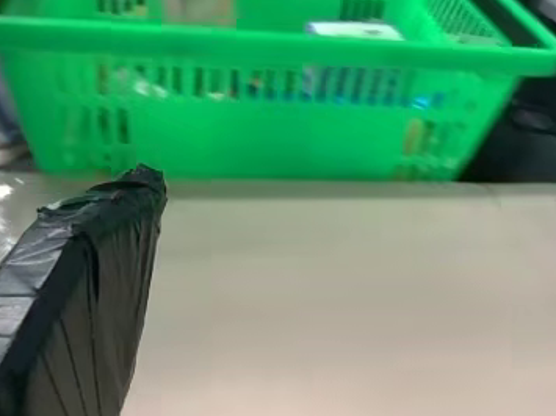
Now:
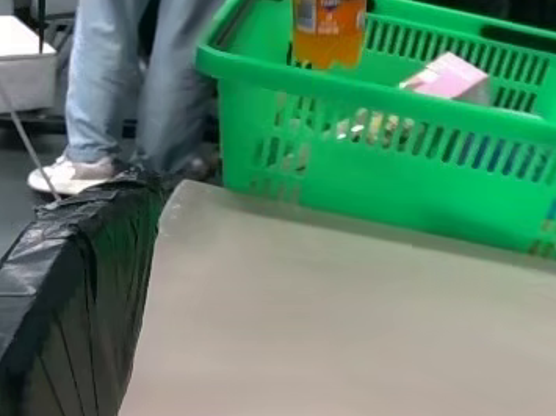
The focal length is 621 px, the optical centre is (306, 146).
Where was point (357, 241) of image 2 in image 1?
[203, 208]
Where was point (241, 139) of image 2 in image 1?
[44, 115]
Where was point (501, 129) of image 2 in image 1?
[340, 54]
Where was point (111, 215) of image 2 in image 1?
on the gripper
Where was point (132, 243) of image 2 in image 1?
on the gripper
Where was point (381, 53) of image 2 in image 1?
out of view
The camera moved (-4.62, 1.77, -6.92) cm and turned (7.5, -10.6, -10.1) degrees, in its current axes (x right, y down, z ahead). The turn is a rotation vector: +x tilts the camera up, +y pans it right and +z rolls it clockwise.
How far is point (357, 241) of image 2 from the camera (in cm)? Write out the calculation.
Same point in image 1: (203, 208)
Lens distortion: small
With the camera's turn undone = (203, 208) rotated by (-7.5, 10.6, 10.1) degrees = (301, 281)
Disparity in x = 301 − 357 = -56 px
Pixels from centre = 301 − 306 = -5 px
Depth = (focal length × move right − pixels from centre × move ahead) / disparity = (621 × (-4.62) − (-5) × (-6.92)) / (-56) = (-2869.02 − 34.6) / (-56) = -2903.62 / (-56) = 51.9 cm
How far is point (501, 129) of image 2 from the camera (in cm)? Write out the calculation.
Same point in image 1: (340, 54)
Lens distortion: small
With the camera's turn undone = (340, 54) rotated by (-7.5, 10.6, 10.1) degrees = (465, 152)
Disparity in x = 465 − 501 = -36 px
Pixels from centre = 465 − 306 = 159 px
Depth = (focal length × move right − pixels from centre × move ahead) / disparity = (621 × (-4.62) − 159 × (-6.92)) / (-36) = (-2869.02 − (-1100.28)) / (-36) = -1768.74 / (-36) = 49.1 cm
